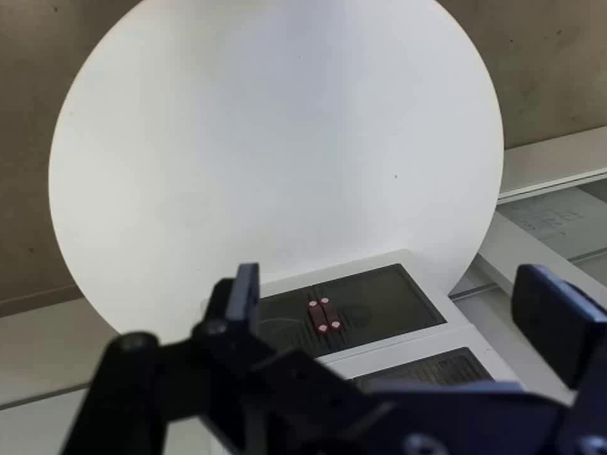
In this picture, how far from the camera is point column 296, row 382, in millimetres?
The depth is 88 millimetres.
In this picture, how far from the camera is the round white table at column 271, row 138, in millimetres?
The depth is 875 millimetres.
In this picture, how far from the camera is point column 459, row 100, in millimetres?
The depth is 894 millimetres.
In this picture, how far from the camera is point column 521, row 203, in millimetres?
The depth is 1852 millimetres.
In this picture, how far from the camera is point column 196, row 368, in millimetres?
The depth is 109 millimetres.
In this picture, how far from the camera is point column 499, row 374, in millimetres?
The depth is 720 millimetres.
